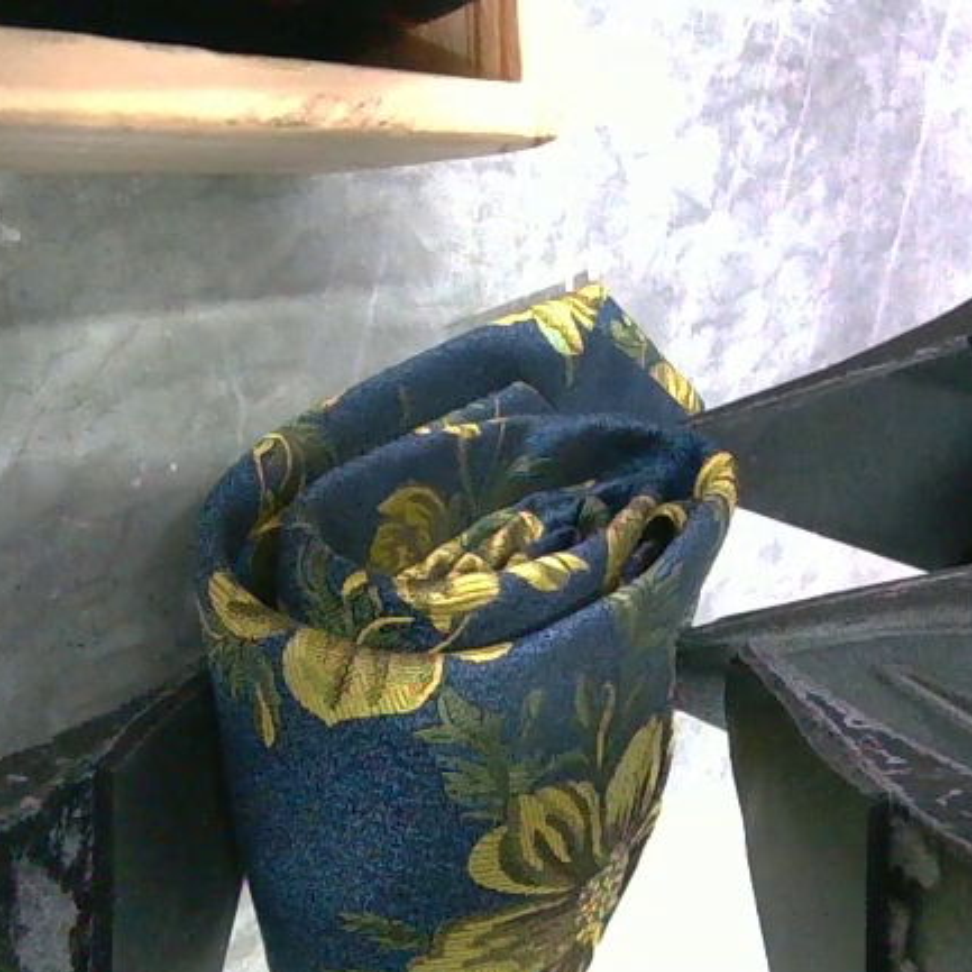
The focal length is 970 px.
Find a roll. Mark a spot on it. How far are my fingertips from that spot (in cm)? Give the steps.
Where the fingertips would meet: pixel (498, 658), depth ~ 14.9 cm
Roll: pixel (454, 674), depth ~ 9.8 cm
Forward = object depth - fingertip depth = 9.8 - 14.9 = -5.1 cm
Right of the fingertips ~ -0.2 cm
Down from the fingertips ~ -0.4 cm
Straight-line distance = sqrt(forward**2 + right**2 + down**2) = sqrt((-5.1)**2 + (-0.2)**2 + (-0.4)**2) = 5.1 cm
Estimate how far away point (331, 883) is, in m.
0.105
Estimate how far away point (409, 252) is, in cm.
16.2
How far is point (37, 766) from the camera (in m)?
0.093
